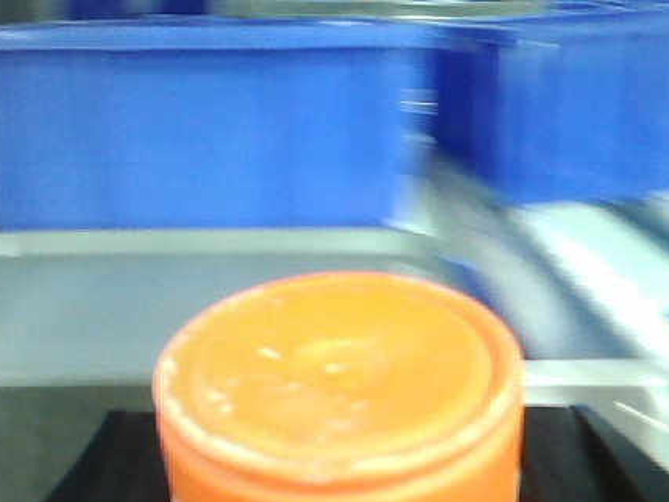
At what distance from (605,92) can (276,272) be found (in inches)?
14.55

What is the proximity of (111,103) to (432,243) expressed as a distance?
25.6 centimetres

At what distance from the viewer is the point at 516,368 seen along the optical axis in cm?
9.1

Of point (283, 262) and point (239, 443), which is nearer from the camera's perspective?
point (239, 443)

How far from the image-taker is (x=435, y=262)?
1.828 ft

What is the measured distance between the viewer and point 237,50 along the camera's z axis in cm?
54.1

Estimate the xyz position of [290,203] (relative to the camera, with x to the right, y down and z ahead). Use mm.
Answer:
(-33, -37, 590)

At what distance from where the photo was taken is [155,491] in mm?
99

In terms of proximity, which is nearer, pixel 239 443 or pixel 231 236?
pixel 239 443

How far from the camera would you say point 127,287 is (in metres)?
0.530

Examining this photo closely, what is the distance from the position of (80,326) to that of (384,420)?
0.428m

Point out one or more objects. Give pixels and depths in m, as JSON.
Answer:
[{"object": "steel shelf tray", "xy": [75, 306], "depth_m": 0.506}, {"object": "orange capacitor", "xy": [339, 432], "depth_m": 0.081}]

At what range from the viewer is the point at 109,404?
33.3 centimetres

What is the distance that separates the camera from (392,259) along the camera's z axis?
22.61 inches

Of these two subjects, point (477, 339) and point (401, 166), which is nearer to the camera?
point (477, 339)

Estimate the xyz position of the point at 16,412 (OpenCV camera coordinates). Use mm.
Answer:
(-142, 72, 347)

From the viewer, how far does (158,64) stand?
54.7 centimetres
